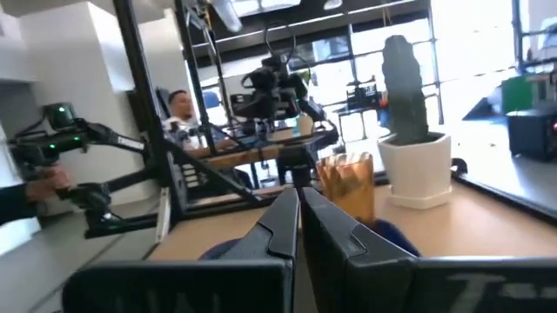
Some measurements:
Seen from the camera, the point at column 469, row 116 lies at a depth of 464 cm.
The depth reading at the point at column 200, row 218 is 82 cm.
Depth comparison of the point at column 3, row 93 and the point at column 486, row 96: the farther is the point at column 486, row 96.
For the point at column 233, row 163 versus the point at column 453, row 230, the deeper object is the point at column 233, row 163.
